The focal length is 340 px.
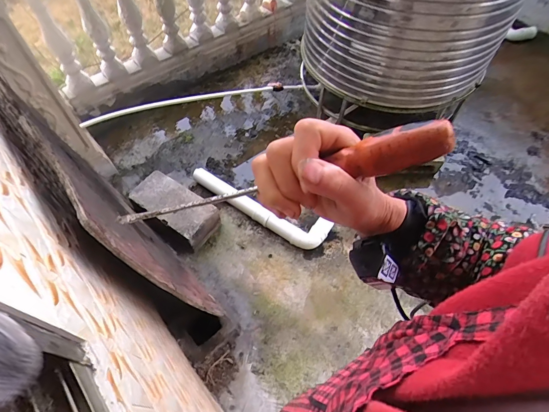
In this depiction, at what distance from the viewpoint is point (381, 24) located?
128.7 cm

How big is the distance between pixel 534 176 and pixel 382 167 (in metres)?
1.976

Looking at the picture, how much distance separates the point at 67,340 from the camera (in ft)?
1.230

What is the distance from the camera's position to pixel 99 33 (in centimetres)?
163.8

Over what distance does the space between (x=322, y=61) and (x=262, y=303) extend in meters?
1.154

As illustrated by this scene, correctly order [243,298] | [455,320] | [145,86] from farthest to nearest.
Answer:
[145,86]
[243,298]
[455,320]

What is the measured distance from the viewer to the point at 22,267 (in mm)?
361

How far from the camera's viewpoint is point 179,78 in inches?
81.32

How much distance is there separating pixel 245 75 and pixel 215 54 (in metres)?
0.224

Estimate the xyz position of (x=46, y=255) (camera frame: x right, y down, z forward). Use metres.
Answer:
(-0.319, 0.070, 0.471)

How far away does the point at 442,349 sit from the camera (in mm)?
233

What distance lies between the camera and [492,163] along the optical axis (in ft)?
5.791

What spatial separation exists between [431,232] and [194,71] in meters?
2.025

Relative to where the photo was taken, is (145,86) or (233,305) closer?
(233,305)

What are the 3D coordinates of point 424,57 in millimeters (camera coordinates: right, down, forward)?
(595, -591, 1339)

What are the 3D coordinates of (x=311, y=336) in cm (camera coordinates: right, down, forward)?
(15.0, 52.4, 135.6)

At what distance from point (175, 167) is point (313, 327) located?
108.7 centimetres

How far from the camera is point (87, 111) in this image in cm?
188.1

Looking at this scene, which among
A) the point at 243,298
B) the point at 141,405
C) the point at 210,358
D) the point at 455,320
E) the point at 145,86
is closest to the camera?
the point at 455,320

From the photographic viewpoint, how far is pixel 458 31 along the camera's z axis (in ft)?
4.146

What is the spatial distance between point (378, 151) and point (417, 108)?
1.566 meters

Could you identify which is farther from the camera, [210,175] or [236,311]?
[210,175]

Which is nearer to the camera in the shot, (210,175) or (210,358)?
(210,358)
